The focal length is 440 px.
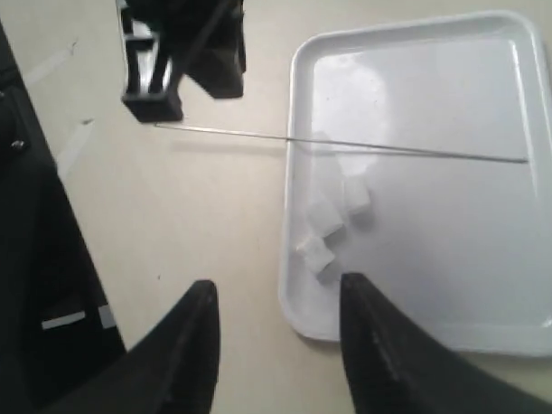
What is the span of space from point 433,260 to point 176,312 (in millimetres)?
255

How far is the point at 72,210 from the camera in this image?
41.7 centimetres

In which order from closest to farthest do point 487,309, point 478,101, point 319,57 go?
point 487,309 < point 478,101 < point 319,57

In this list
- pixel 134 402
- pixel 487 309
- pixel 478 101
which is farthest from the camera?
pixel 478 101

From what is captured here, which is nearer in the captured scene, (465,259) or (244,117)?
(465,259)

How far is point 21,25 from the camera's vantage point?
52.0 cm

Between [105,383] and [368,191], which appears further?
[368,191]

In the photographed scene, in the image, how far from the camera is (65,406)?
0.067m

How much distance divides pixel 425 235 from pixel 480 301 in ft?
0.180

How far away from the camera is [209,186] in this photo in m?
0.385

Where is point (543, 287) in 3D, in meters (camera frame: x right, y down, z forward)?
(0.173, 0.052, 0.293)

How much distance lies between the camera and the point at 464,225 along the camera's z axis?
1.042 ft

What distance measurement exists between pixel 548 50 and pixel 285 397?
32.6 centimetres

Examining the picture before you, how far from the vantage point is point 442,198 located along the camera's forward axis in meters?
0.327

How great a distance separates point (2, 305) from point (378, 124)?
0.376 metres

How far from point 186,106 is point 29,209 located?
17.8 cm

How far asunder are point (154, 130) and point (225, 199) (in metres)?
0.107

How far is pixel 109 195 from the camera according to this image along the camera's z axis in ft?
1.346

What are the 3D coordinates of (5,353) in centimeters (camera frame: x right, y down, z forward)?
(-24.4, 13.2, 41.0)

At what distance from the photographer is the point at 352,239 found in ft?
1.105

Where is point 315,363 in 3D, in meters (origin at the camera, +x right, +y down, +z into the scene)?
(0.028, 0.110, 0.320)

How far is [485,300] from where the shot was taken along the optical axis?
0.987ft

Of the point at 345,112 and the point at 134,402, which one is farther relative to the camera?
the point at 345,112
